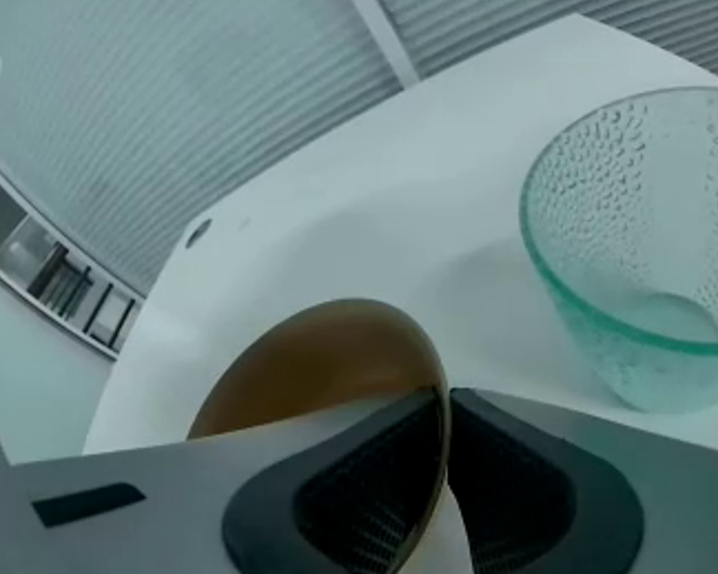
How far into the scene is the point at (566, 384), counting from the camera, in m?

Close to 0.120 meters.

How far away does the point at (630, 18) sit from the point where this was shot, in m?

I'd say 0.326 meters.

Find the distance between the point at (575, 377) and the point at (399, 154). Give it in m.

Around 0.267 meters, point to point.

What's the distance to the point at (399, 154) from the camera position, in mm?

It's 316 millimeters away.

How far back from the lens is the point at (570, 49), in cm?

23.7 centimeters.

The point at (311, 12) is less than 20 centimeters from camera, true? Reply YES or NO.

NO.

